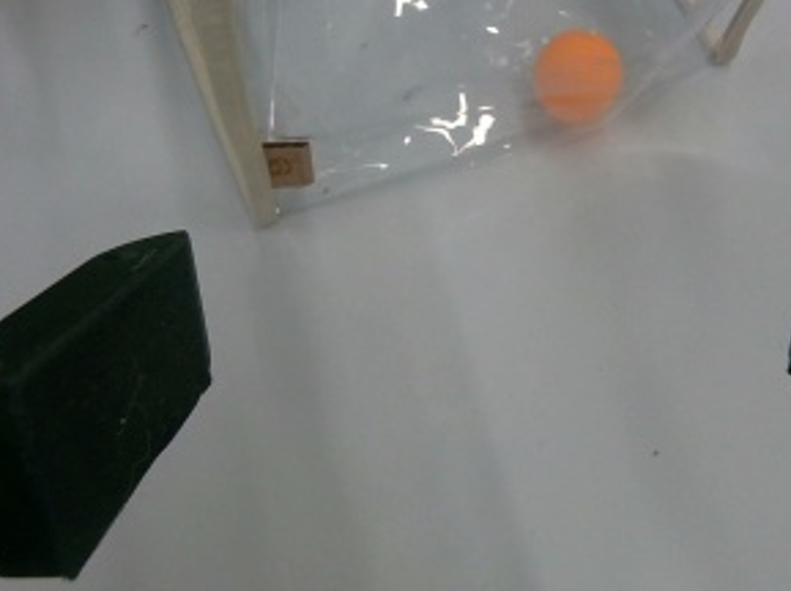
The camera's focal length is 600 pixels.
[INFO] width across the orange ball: 40mm
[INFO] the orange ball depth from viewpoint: 264mm
